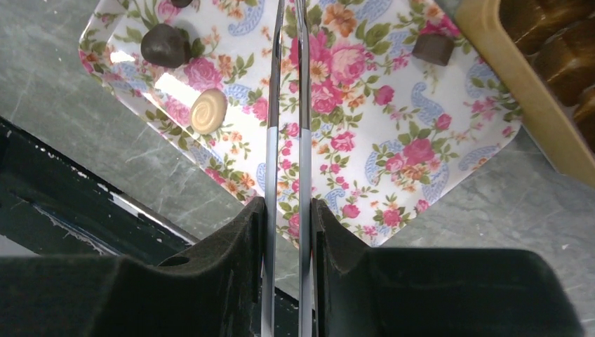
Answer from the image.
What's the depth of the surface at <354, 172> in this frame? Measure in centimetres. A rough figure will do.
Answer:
Roughly 27 cm.
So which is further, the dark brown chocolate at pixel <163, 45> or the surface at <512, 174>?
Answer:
The surface at <512, 174> is farther.
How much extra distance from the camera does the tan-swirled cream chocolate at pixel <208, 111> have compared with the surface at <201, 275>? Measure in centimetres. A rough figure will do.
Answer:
by 19 cm
